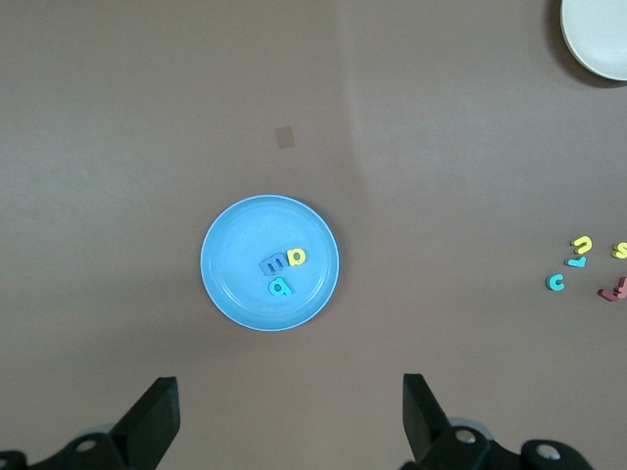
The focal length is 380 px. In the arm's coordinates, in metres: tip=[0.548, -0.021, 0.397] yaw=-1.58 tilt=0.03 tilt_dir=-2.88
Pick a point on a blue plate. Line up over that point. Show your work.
Blue plate: at (268, 254)
Where the gripper would land: (307, 250)
Error right in the image ≈ -0.057 m
Error up in the image ≈ -0.004 m
Image right, in the arm's axes = (cos(yaw), sin(yaw)) = (cos(-1.58), sin(-1.58)) = (-0.009, -1.000)
Image up, in the arm's axes = (-sin(yaw), cos(yaw)) = (1.000, -0.009)
Move = error right × image right + error up × image up = -0.057 × (-0.009, -1.000) + (-0.004) × (1.000, -0.009) = (-0.003, 0.057) m
Goal = tip + move = (0.548, -0.021) + (-0.003, 0.057) = (0.545, 0.036) m
Length of the move = √((-0.003)² + 0.057²) = 0.057 m
Lined up before moving (within 0.02 m)? 0.057 ≥ 0.02, so no
